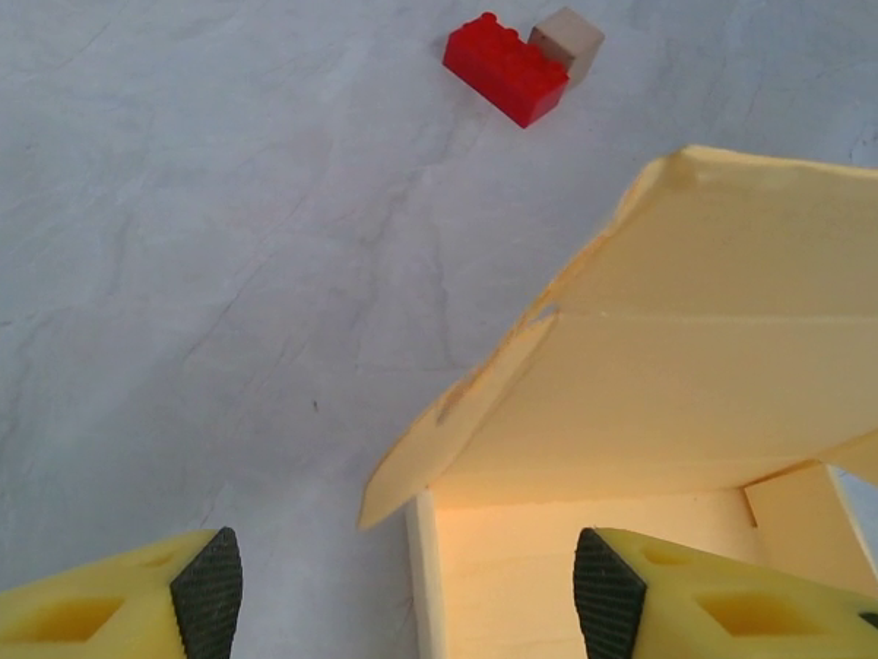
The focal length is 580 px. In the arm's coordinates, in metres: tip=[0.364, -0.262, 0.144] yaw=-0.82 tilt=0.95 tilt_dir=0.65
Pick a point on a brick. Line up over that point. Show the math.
Brick: pixel (506, 67)
Spot straight below the gripper: (357, 607)
Error right in the picture ~ 0.070 m
Error up in the picture ~ 0.261 m
Picture right, in the arm's axes = (cos(yaw), sin(yaw)) = (cos(-0.82), sin(-0.82)) = (0.682, -0.731)
Picture up, in the arm's axes = (-sin(yaw), cos(yaw)) = (0.731, 0.682)
Move = error right * picture right + error up * picture up = 0.070 * (0.682, -0.731) + 0.261 * (0.731, 0.682) = (0.239, 0.127) m
Goal = tip + move = (0.364, -0.262) + (0.239, 0.127) = (0.603, -0.135) m
Length of the move = sqrt(0.239**2 + 0.127**2) = 0.271 m
Lined up to begin with (within 0.02 m)? 0.271 >= 0.02, so no
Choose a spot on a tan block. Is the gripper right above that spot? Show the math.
Tan block: pixel (566, 41)
Spot straight below the gripper: (357, 607)
Error right in the picture ~ 0.101 m
Error up in the picture ~ 0.272 m
Picture right, in the arm's axes = (cos(yaw), sin(yaw)) = (cos(-0.82), sin(-0.82)) = (0.682, -0.731)
Picture up, in the arm's axes = (-sin(yaw), cos(yaw)) = (0.731, 0.682)
Move = error right * picture right + error up * picture up = 0.101 * (0.682, -0.731) + 0.272 * (0.731, 0.682) = (0.268, 0.112) m
Goal = tip + move = (0.364, -0.262) + (0.268, 0.112) = (0.632, -0.150) m
Length of the move = sqrt(0.268**2 + 0.112**2) = 0.290 m
Lined up (within 0.02 m)? 0.290 >= 0.02, so no
